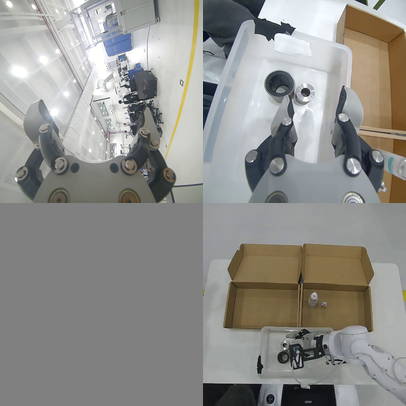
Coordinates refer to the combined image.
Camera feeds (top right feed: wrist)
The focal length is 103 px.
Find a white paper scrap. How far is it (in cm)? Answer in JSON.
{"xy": [292, 46], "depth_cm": 20.6}
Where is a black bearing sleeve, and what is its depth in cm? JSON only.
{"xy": [279, 85], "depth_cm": 23.3}
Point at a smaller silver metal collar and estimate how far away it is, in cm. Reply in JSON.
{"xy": [305, 93], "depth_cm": 22.5}
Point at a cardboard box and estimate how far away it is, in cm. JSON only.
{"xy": [370, 77], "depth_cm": 31.6}
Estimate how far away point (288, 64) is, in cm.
26.4
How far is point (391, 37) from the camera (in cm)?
34.1
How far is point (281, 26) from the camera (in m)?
0.168
